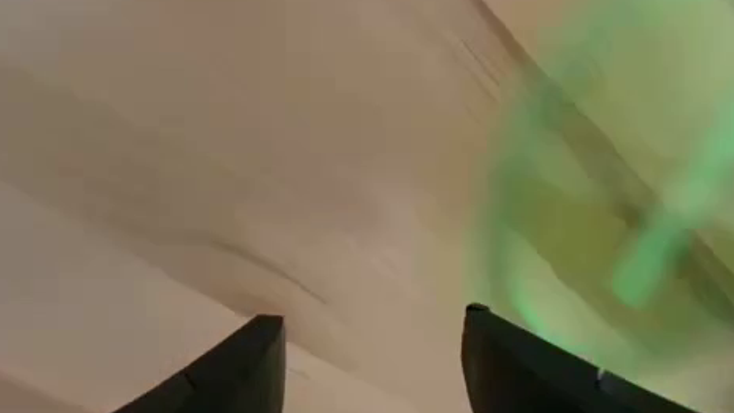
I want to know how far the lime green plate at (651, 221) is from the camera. 0.164 m
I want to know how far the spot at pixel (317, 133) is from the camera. 0.115 m
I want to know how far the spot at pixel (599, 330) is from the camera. 0.174 m
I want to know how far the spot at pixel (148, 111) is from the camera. 0.101 m
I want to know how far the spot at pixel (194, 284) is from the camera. 0.117 m
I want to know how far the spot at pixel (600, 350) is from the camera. 0.178 m
